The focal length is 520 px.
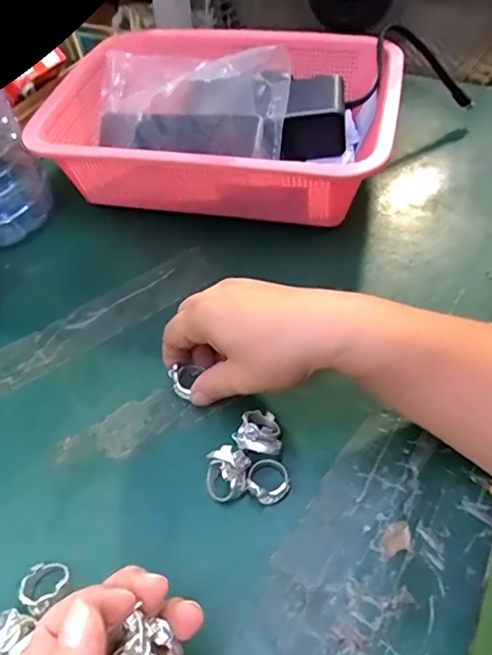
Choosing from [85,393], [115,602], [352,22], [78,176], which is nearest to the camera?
[115,602]

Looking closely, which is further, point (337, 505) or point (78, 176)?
point (78, 176)

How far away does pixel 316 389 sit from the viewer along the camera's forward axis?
351 millimetres

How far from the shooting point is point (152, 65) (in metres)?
0.476

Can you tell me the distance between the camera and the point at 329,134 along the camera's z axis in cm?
45.7

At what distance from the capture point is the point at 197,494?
30.8 centimetres

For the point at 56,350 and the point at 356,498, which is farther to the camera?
the point at 56,350

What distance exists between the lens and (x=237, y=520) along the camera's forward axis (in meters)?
0.298

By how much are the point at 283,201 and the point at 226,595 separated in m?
0.290

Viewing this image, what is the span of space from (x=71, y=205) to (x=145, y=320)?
0.526 feet

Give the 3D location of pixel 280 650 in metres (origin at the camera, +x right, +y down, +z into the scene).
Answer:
(0.017, 0.160, 0.257)

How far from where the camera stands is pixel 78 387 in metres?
0.362

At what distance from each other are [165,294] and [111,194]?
0.115 metres

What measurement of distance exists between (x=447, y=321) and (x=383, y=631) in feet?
0.544

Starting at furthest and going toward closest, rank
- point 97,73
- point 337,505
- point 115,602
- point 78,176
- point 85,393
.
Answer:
point 97,73 > point 78,176 > point 85,393 > point 337,505 > point 115,602

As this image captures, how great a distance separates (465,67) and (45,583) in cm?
67.4

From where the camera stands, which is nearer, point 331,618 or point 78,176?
point 331,618

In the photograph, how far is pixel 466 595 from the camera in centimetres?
26.8

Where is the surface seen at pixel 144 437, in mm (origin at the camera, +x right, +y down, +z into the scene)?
(-66, 72, 338)

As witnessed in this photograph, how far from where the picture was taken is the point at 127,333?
391 millimetres

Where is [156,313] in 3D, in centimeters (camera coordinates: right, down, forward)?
(-7.0, -1.1, 40.5)

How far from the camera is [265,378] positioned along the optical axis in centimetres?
28.6

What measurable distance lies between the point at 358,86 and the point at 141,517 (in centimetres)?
43.0
